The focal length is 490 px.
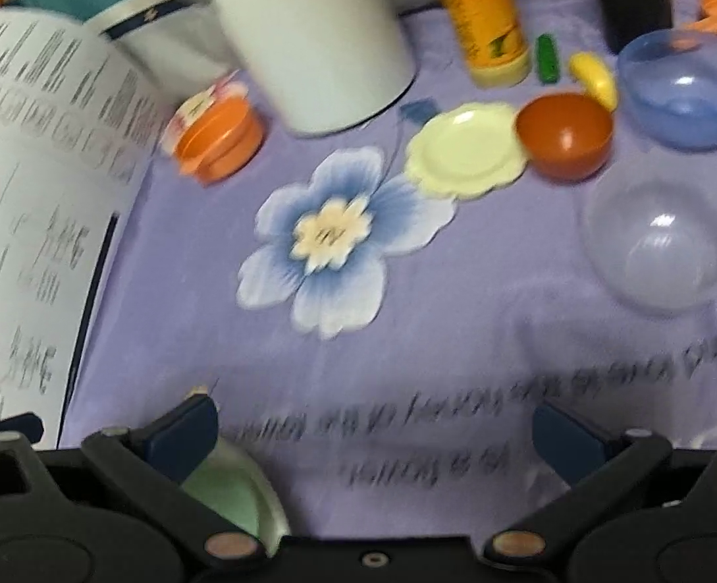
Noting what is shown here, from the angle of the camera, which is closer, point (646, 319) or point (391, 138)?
point (646, 319)

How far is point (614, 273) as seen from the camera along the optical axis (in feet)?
0.79

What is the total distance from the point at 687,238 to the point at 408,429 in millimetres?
190

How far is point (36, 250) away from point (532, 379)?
0.46 meters

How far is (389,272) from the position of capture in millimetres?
311

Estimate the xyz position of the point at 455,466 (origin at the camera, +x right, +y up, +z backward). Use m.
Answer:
(0.047, -0.085, -0.223)

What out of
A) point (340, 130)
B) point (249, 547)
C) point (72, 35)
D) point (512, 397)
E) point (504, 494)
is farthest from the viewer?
point (72, 35)

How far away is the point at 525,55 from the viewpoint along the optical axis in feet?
1.15

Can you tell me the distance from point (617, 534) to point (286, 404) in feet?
0.82

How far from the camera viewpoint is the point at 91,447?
7.8 centimetres

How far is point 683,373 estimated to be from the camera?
0.20 meters

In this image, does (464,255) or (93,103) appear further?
(93,103)

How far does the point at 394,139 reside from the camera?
38.5cm

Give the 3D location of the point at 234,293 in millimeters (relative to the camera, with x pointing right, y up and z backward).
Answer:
(-95, -2, -366)

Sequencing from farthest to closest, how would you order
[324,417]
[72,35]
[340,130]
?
1. [72,35]
2. [340,130]
3. [324,417]

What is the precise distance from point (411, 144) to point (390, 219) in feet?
0.23

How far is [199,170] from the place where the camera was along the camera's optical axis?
0.45 metres

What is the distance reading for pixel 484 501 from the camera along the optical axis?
0.682 ft

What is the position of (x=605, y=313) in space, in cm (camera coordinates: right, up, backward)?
(12.8, -1.2, -23.2)

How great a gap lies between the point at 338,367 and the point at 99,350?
0.25 m

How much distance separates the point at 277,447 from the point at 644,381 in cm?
20.3

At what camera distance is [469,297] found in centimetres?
27.5

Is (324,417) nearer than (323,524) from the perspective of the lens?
No
